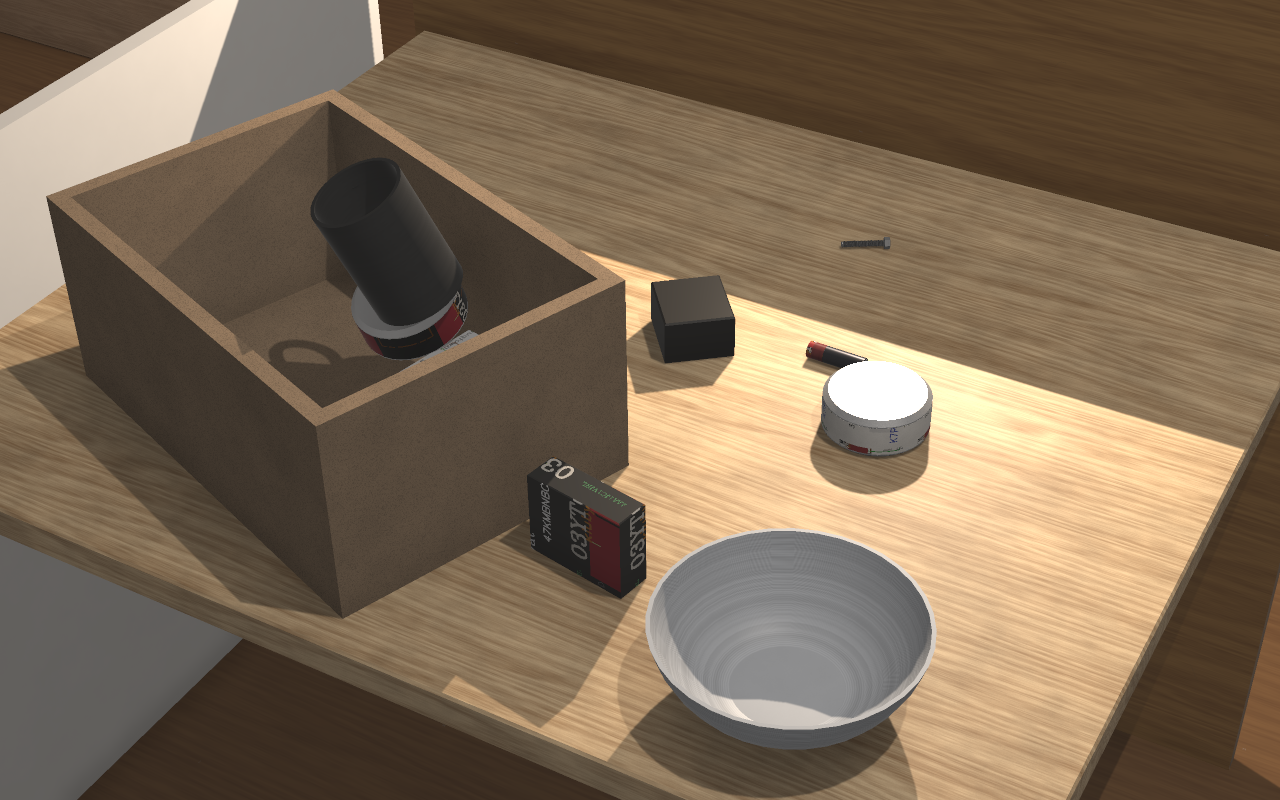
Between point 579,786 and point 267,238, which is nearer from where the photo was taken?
point 267,238

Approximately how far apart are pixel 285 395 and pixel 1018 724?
0.527 meters

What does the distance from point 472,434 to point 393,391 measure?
3.52 inches

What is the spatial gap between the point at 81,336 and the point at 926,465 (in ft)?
2.222

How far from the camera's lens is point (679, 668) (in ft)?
4.252

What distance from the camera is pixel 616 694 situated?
1.312 m

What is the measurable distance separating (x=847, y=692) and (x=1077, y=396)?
15.40 inches

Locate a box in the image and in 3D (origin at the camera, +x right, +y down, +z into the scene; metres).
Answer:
(587, 526), at (-0.037, 0.088, 1.369)

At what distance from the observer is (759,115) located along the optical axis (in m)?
1.937

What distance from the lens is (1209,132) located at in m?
1.707

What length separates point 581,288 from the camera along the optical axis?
1395mm

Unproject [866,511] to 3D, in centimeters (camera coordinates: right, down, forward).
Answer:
(16.8, 8.3, 145.9)

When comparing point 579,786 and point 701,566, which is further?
point 579,786

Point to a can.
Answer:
(876, 408)

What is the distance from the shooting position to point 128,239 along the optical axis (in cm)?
155.6

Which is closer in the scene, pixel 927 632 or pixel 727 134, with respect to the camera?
pixel 927 632

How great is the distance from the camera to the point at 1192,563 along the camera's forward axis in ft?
4.669

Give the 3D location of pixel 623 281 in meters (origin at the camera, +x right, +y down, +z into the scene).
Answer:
(-0.012, -0.084, 1.403)

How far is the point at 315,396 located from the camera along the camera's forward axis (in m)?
1.575
